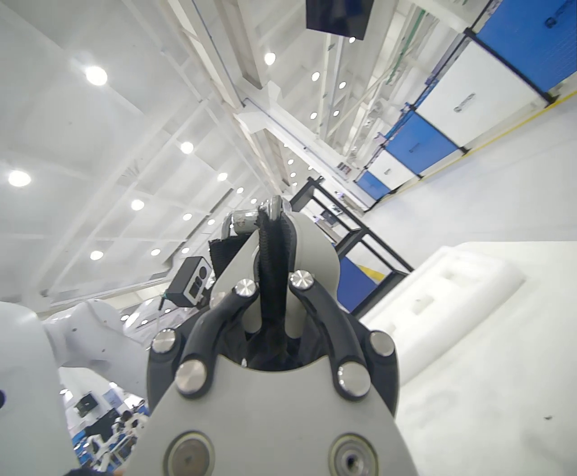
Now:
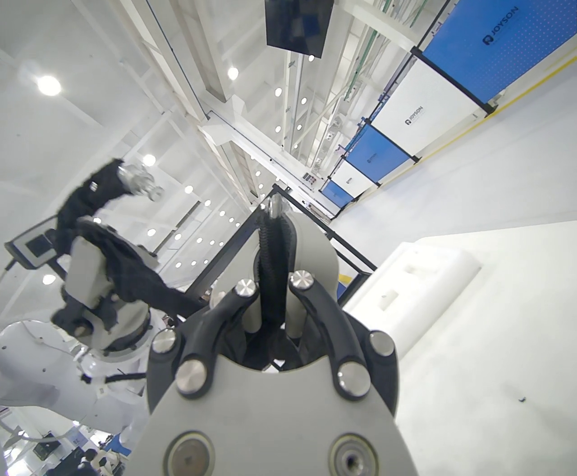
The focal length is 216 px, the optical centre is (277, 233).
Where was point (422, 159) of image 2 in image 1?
[471, 150]
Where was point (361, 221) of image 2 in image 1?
[398, 216]
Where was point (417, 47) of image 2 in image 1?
[471, 28]
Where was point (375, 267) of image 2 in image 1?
[411, 268]
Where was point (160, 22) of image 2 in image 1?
[200, 9]
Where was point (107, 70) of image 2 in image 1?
[150, 59]
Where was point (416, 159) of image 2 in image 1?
[465, 151]
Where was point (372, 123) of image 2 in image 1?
[417, 110]
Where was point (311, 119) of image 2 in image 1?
[349, 105]
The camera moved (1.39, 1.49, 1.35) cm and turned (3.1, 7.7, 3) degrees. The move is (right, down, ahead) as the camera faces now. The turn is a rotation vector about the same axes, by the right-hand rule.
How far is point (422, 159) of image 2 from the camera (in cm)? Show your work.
In image 1: (471, 150)
Lens distortion: too large to triangulate
Depth ≈ 340.1 cm
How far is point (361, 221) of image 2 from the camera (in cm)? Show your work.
In image 1: (398, 216)
Lens distortion: small
Corrected for the turn = (398, 216) rotated by (-3.1, -7.7, -3) degrees = (361, 223)
Shift in y = 223 - 221 = 2 px, too small to triangulate
Depth ≈ 405.3 cm
